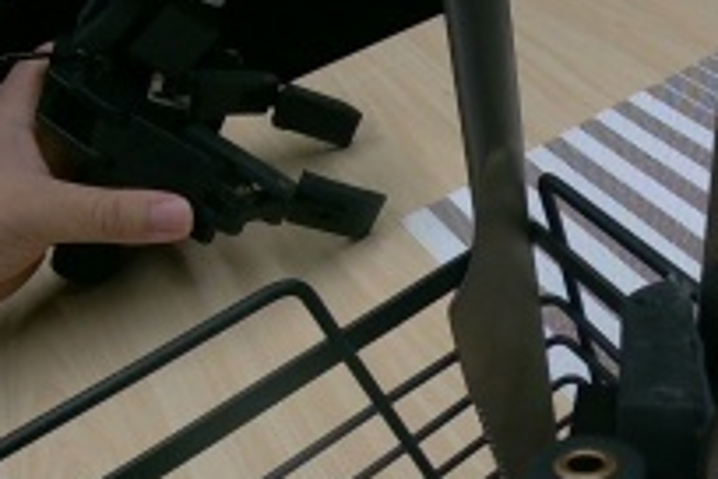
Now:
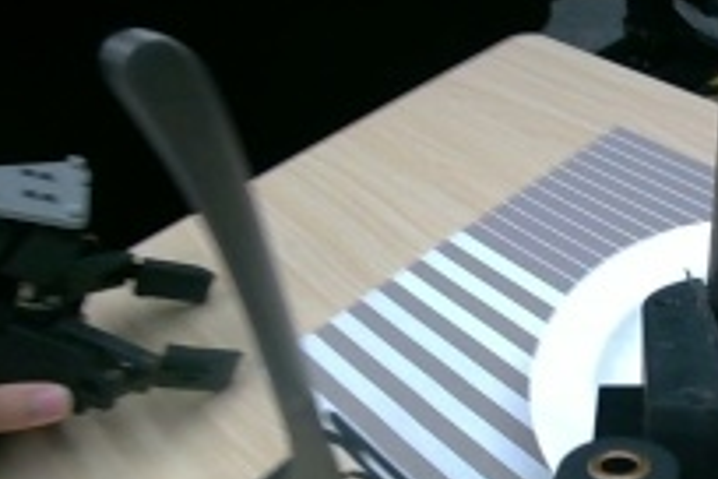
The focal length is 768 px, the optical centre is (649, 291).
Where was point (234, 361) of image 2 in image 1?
[375, 204]
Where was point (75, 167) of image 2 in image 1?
out of view
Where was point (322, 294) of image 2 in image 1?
hidden
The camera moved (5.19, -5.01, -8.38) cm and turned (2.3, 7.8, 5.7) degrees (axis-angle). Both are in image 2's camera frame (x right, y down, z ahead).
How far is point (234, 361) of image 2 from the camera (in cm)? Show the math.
In image 1: (375, 204)
Lens distortion: small
With the camera's turn undone = (375, 204) rotated by (-2.3, -7.8, -5.7) degrees = (245, 265)
Parallax in y = 265 - 361 = -96 px
Pixels from centre = 265 - 291 = -26 px
Depth = (focal length * move down - pixels from centre * move ahead) / parallax = (768 * (-5.01) - (-26) * (-8.38)) / (-96) = (-3847.68 - 217.88) / (-96) = -4065.56 / (-96) = 42.3 cm
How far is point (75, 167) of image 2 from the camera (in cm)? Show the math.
In image 1: out of view, so can't triangulate
Estimated depth ~ 37.6 cm
